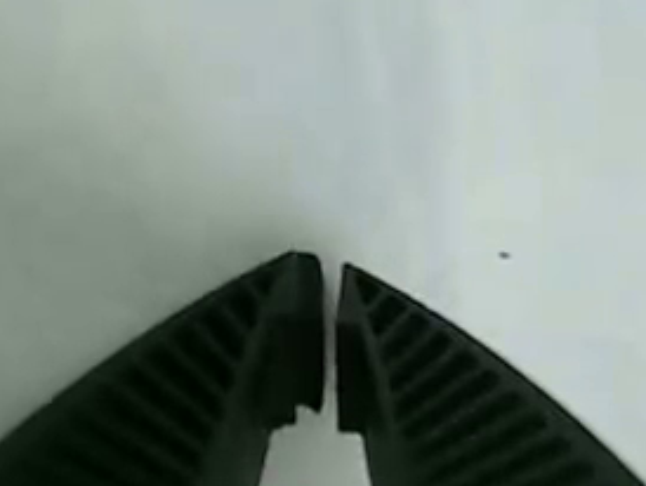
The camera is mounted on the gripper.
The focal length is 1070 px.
What's the distance to the surface at 505,298 from the camera position?
=> Roughly 13.5 cm.
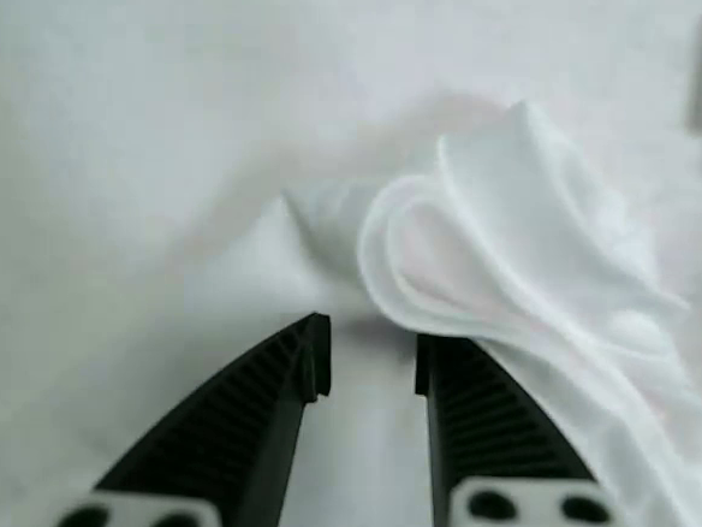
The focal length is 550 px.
What's the distance to the surface at 399,217 from the camera position?
=> Roughly 11.9 cm.
